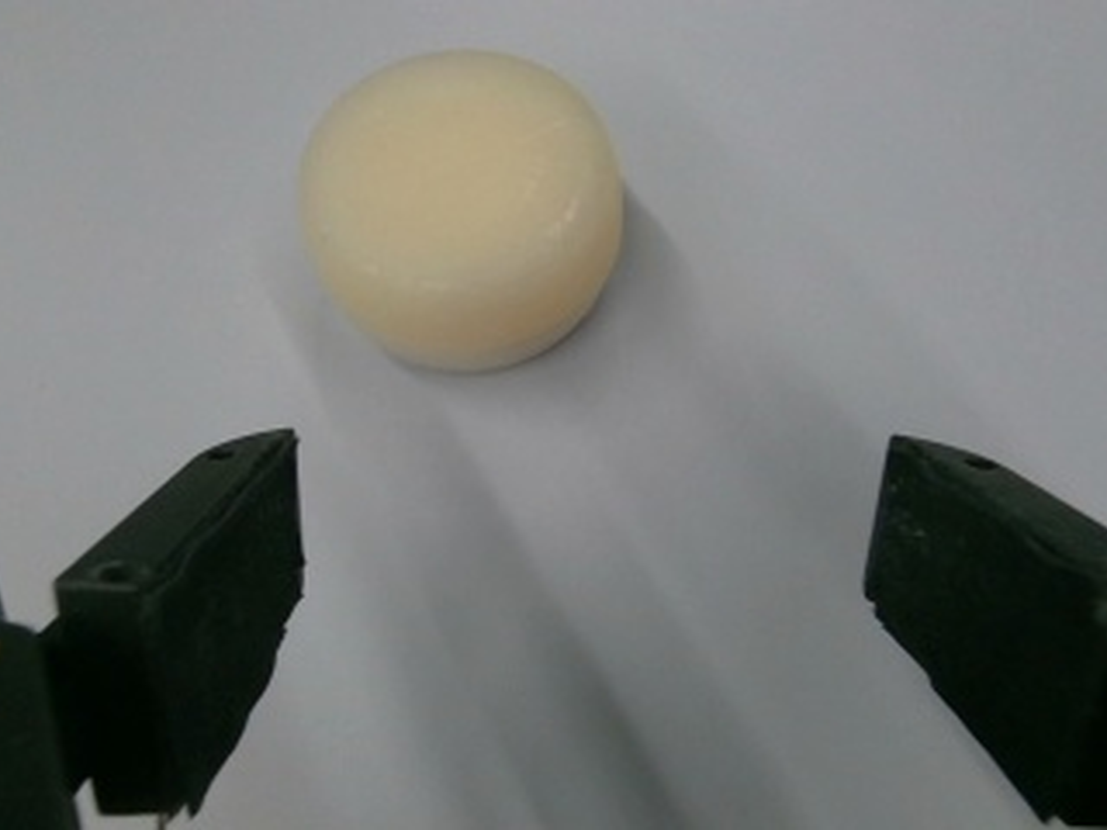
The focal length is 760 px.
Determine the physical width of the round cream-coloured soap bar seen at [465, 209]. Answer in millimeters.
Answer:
62 mm or so.
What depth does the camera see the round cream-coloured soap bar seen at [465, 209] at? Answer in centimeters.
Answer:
I'd estimate 13.7 cm.
